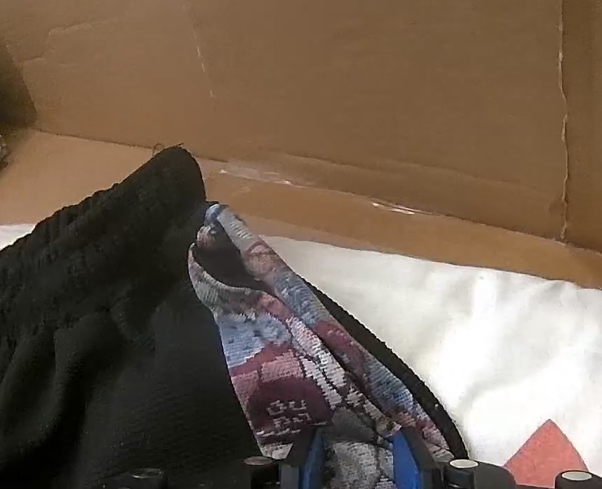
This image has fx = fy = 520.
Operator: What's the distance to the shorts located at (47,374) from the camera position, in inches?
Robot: Approximately 6.9in.
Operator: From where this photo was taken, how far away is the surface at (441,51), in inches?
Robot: Approximately 7.9in.
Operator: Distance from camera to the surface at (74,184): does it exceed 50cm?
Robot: No.
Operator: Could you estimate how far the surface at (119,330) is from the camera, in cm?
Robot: The surface at (119,330) sits about 18.2cm away.
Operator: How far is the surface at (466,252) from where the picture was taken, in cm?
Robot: I'd say 21.9cm.
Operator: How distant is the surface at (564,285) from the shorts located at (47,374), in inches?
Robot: Roughly 7.8in.
